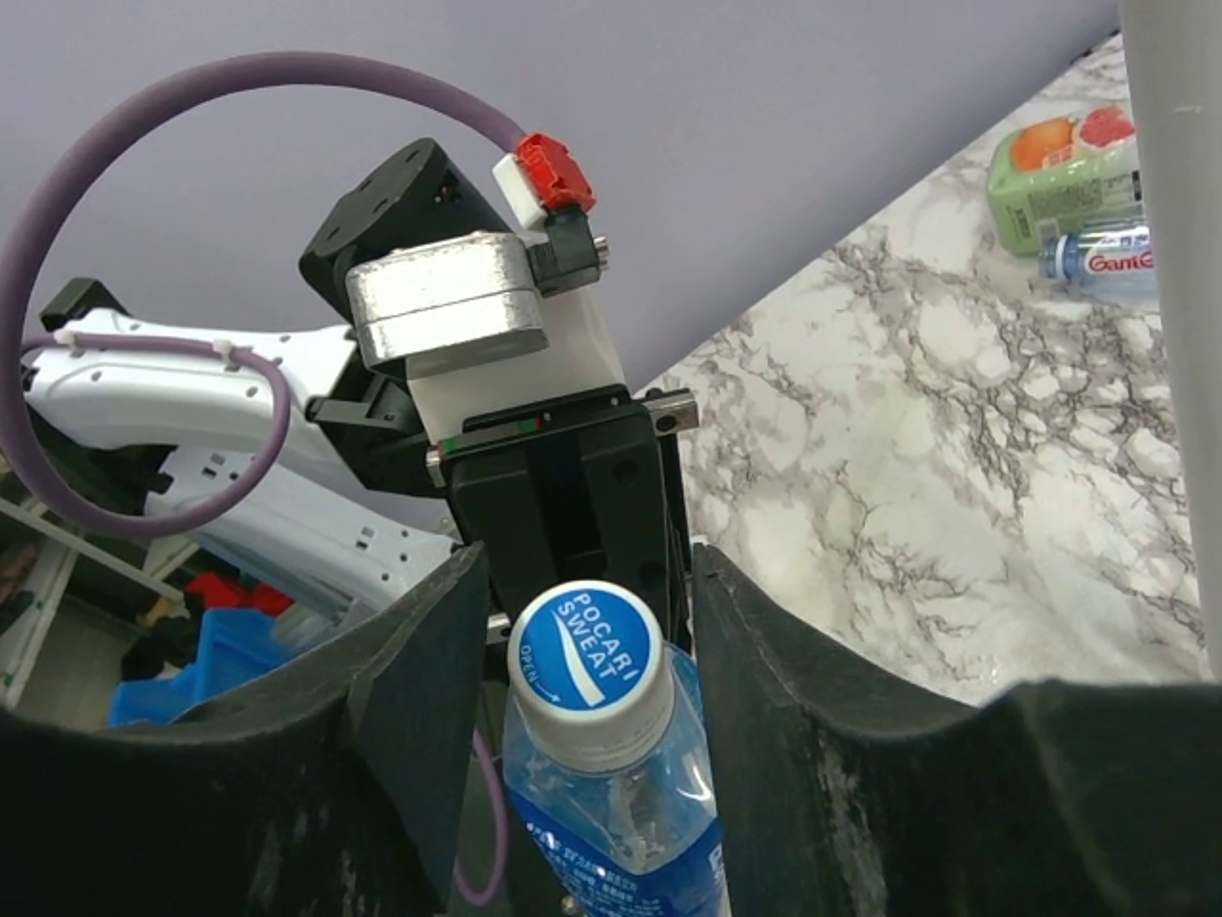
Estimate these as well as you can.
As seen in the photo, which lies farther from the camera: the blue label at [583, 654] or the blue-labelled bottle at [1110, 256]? the blue-labelled bottle
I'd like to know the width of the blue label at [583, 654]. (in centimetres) 2.3 centimetres
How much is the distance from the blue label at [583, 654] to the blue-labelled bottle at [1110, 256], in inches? 20.8 inches
